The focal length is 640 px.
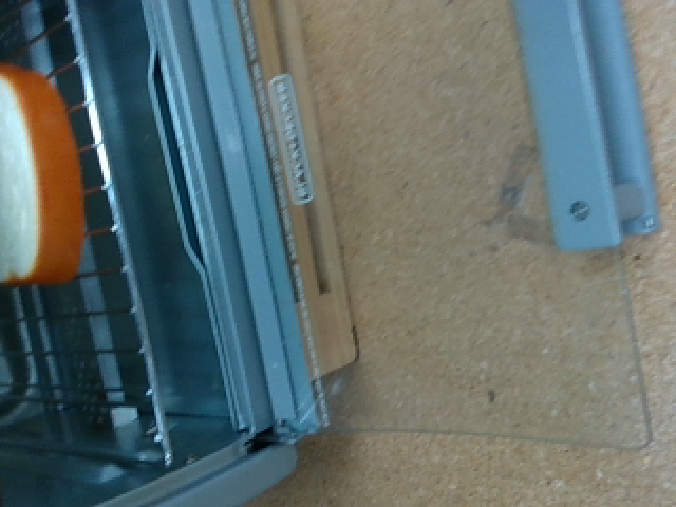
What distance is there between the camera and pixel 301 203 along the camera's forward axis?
12.13 inches

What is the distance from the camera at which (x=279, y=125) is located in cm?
30.6

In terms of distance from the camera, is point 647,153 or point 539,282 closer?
point 647,153

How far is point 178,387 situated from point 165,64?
0.175 meters

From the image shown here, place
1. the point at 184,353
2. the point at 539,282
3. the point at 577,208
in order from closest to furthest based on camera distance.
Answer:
the point at 577,208 → the point at 539,282 → the point at 184,353

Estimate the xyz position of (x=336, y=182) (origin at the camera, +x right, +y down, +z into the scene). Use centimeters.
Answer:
(-0.7, -4.0, 37.0)

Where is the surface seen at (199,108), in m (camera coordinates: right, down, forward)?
(-0.072, -0.070, 0.314)

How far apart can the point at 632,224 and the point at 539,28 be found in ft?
0.278

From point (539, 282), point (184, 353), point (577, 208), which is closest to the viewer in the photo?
point (577, 208)

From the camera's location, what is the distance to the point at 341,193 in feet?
1.211

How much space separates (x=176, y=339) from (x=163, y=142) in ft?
0.358

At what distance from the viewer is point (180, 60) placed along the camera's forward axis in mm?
310

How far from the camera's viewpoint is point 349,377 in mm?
386

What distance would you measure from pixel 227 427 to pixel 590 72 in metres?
0.237

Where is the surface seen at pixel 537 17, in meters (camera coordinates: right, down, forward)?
(0.066, -0.082, 0.228)

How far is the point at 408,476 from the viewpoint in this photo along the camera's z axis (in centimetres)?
37.1

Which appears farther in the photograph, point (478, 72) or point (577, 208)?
point (478, 72)

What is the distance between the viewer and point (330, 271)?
14.46 inches

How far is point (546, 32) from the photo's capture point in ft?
0.745

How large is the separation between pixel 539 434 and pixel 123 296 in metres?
0.242

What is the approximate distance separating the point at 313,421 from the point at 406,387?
0.067 metres

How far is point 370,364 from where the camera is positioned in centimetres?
37.5

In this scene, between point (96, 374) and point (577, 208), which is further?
point (96, 374)
